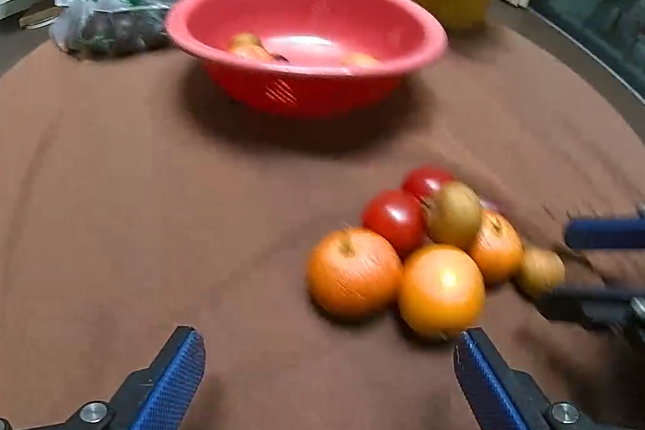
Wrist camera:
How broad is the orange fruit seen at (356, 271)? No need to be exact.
about 4cm
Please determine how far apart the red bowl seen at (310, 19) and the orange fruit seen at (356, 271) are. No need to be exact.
about 27cm
